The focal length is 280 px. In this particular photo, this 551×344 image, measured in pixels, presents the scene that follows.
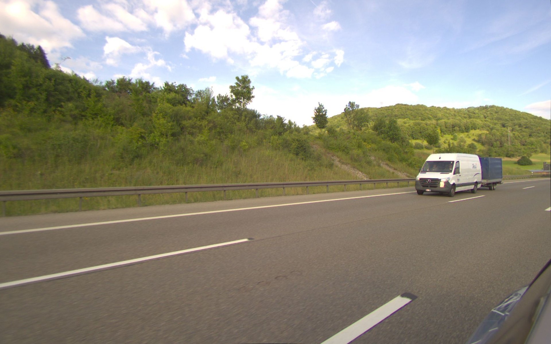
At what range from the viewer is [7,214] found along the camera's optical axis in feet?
30.8

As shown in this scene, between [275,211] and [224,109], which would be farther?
[224,109]

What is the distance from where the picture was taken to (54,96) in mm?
20455

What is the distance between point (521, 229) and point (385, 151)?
123ft

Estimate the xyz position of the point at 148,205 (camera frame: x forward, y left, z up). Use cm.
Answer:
(1168, 505, -145)

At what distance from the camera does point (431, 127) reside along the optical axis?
62.2 metres

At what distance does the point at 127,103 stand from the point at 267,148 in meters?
12.9

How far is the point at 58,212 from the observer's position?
932 centimetres

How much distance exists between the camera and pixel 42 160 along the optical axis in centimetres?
1486

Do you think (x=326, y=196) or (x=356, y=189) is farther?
(x=356, y=189)

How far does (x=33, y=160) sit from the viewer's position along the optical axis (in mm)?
14837

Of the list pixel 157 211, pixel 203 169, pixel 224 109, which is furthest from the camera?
pixel 224 109

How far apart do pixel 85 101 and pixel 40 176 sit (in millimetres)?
10337

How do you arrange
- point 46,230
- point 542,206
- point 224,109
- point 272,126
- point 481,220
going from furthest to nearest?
1. point 272,126
2. point 224,109
3. point 542,206
4. point 481,220
5. point 46,230

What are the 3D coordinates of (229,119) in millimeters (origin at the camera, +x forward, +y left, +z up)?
(26451, 3913, 4391)

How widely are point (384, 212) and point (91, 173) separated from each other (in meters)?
14.4

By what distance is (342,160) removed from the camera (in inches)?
1301

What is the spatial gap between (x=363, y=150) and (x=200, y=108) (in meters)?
22.0

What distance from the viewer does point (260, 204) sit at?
38.7 ft

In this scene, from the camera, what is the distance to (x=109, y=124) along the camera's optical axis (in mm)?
21319

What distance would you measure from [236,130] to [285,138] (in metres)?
5.14

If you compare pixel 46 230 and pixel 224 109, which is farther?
pixel 224 109

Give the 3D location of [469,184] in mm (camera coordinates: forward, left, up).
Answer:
(17898, -12397, -966)
